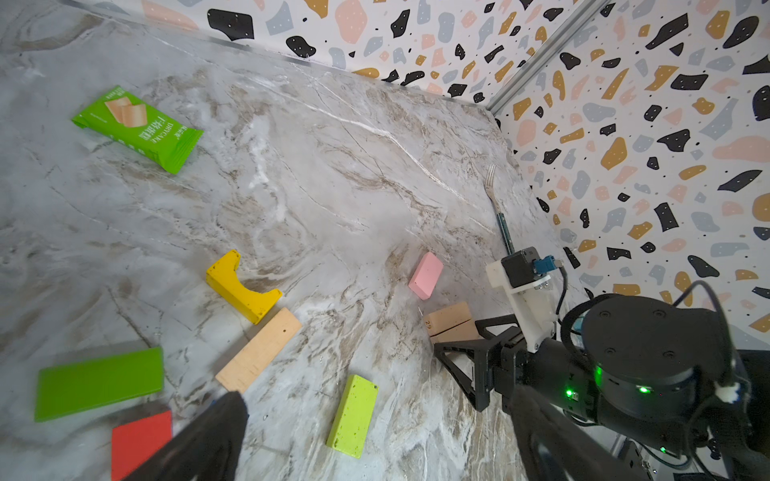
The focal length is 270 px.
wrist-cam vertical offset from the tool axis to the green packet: up 7 centimetres
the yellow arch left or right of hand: left
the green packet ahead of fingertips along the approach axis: 22 centimetres
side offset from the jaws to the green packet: left 22 centimetres
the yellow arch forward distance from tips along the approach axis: 13 centimetres
